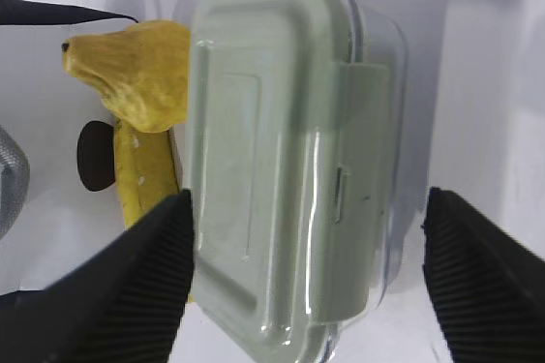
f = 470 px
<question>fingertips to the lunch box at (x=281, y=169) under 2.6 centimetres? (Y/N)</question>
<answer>N</answer>
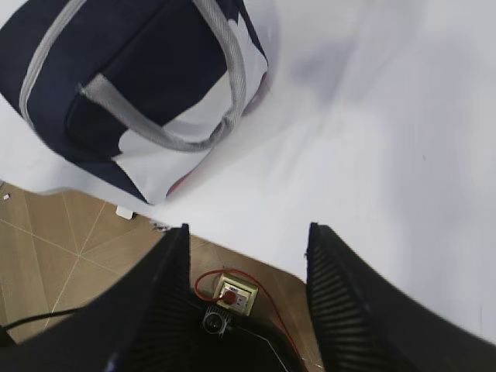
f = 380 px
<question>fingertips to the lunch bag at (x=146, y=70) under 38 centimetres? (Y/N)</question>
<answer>Y</answer>
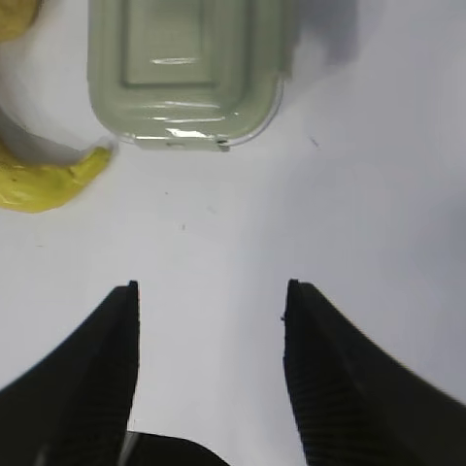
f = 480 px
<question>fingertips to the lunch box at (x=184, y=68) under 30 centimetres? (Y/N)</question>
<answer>Y</answer>
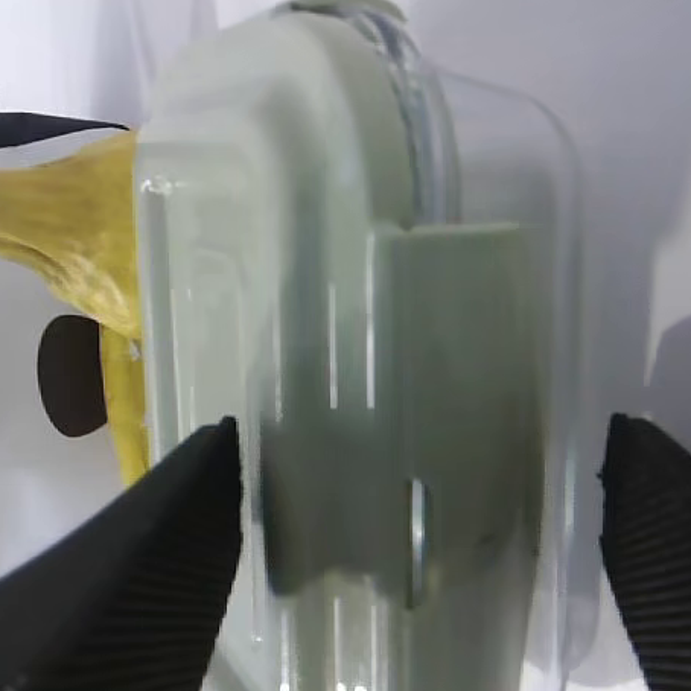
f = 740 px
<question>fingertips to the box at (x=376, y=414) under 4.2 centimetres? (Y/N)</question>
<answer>Y</answer>
